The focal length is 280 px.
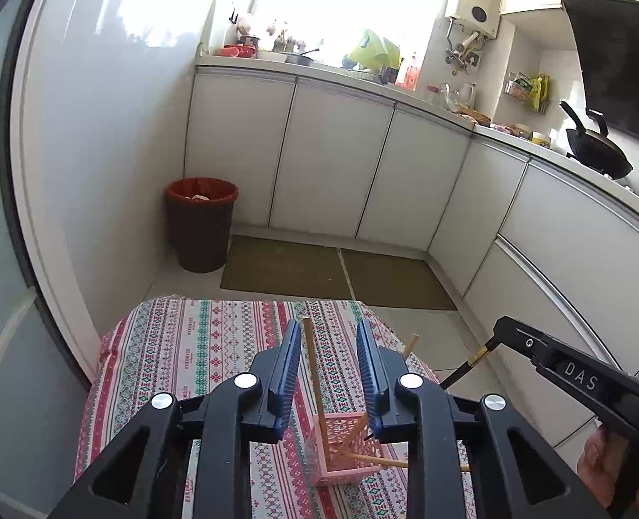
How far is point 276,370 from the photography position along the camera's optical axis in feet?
0.28

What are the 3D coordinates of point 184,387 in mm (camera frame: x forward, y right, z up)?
(353, -206, -193)

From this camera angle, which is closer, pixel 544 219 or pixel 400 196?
pixel 544 219

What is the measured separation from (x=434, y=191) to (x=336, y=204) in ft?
1.52

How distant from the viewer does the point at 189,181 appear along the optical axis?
0.96 m

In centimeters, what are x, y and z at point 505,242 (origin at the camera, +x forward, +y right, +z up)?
(84.4, 67.1, 6.4)

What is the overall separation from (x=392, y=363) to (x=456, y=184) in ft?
4.26

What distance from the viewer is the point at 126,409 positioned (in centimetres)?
28.5

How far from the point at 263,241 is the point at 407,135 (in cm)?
78.8

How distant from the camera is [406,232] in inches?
51.33

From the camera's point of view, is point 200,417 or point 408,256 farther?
point 408,256

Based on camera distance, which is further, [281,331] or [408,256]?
[408,256]

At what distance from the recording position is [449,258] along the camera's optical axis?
1.18 meters

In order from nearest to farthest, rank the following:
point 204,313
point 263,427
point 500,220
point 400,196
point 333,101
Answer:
point 263,427 < point 204,313 < point 500,220 < point 333,101 < point 400,196

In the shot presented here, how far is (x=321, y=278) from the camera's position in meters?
1.12

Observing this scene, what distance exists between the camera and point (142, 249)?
747 millimetres

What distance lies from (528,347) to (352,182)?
1072mm

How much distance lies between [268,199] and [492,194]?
0.92 m

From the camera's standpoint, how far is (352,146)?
1.05m

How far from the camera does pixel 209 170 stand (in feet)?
3.40

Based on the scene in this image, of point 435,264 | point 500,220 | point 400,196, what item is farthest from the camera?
point 435,264

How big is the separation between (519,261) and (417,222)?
1.894 feet

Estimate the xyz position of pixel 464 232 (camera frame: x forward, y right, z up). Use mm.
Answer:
(1085, 625, 119)
